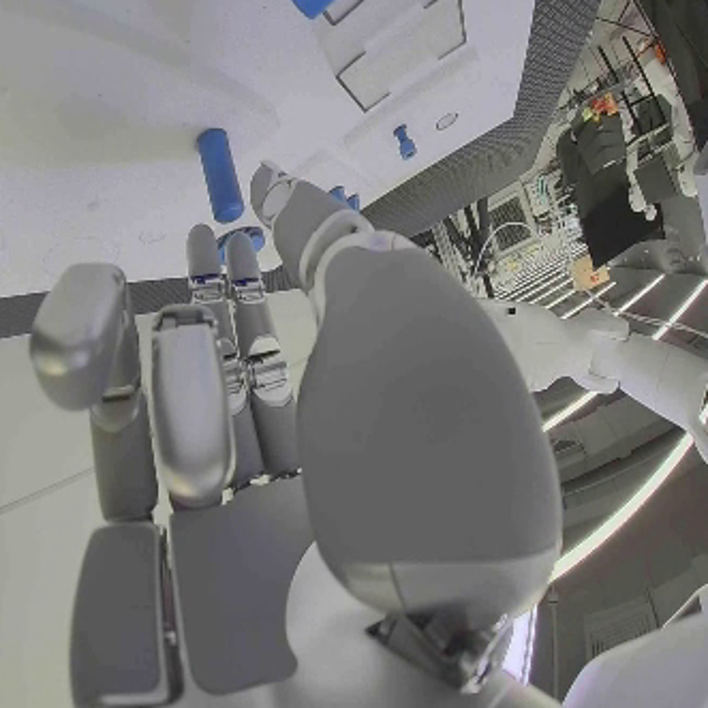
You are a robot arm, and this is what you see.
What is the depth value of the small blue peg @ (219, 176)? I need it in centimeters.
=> 12
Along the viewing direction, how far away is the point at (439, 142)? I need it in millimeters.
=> 249
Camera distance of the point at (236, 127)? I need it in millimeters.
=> 126
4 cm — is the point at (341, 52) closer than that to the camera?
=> no
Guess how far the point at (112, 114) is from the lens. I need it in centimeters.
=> 8
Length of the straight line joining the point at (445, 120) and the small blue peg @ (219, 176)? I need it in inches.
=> 8
